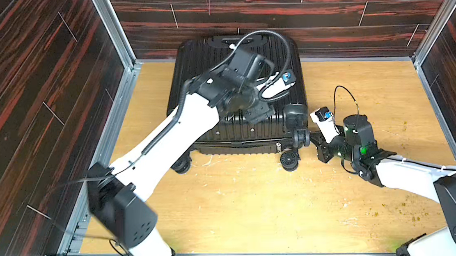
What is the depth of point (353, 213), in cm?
85.6
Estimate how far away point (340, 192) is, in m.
0.880
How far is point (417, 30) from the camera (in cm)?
115.3
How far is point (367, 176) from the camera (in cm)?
68.2
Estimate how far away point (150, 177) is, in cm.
44.8
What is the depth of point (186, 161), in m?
0.912
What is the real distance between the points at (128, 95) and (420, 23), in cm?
113.3
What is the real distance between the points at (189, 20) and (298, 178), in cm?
66.2
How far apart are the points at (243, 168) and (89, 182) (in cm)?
54.6
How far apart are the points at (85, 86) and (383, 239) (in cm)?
99.6
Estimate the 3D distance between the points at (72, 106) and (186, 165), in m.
0.384
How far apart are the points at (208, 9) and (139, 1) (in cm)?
23.6
